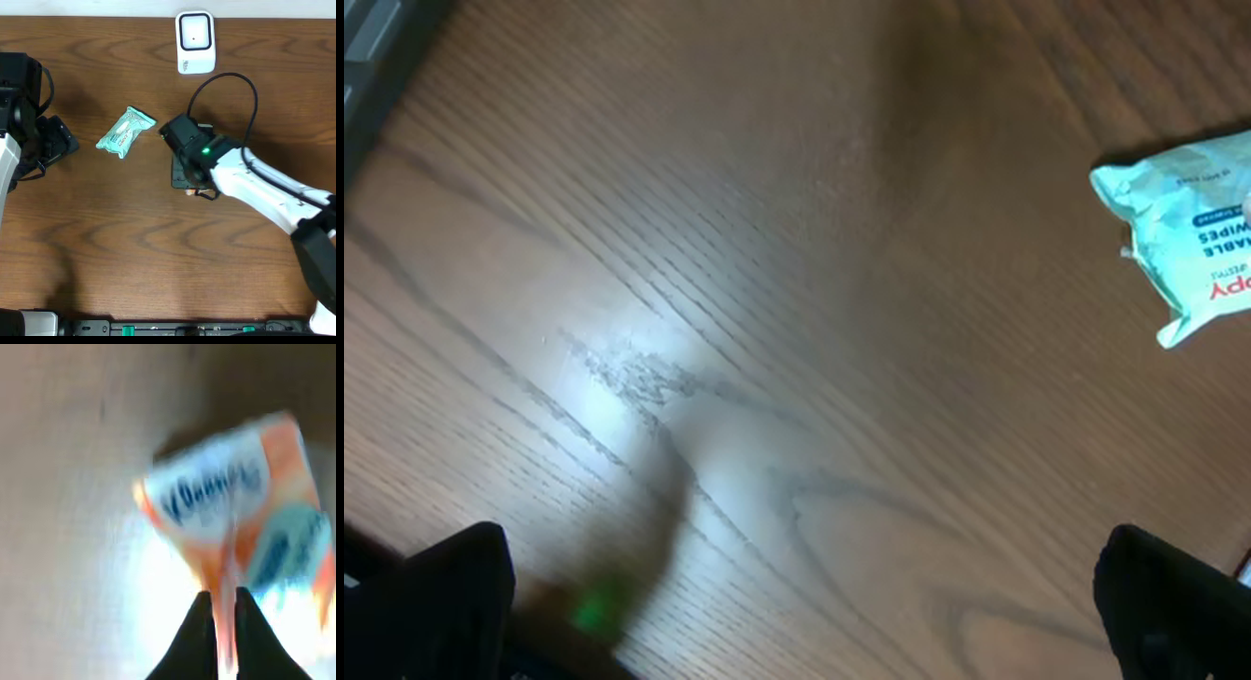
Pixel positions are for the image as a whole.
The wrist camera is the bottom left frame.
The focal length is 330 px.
Which way, up or down in its own camera frame, should the end effector shift to point directly at the small orange-and-white packet at (238, 519)? Up
